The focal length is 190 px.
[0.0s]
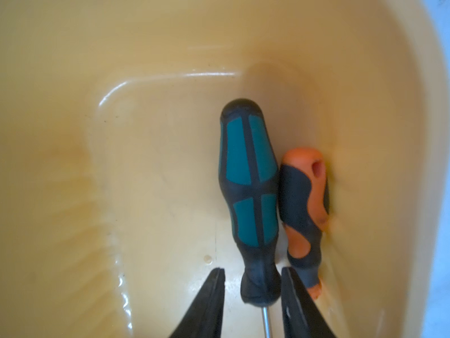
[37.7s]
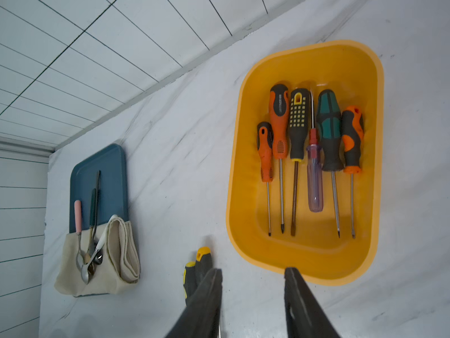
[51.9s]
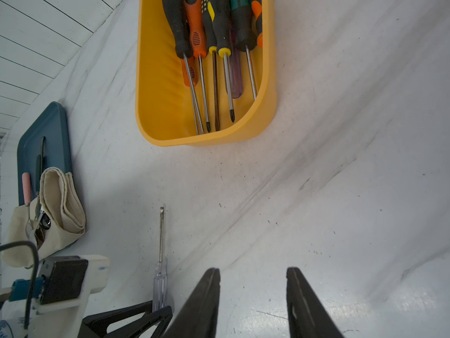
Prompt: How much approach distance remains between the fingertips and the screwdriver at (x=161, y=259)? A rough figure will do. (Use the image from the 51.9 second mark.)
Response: Approximately 12 cm.

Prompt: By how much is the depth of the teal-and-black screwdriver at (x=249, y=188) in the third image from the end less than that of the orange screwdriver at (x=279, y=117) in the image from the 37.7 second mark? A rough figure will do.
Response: 19 cm.

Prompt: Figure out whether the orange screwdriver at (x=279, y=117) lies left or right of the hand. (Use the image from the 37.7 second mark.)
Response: Right.

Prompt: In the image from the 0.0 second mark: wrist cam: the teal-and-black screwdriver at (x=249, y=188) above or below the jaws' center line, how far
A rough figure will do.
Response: Up 5 cm.

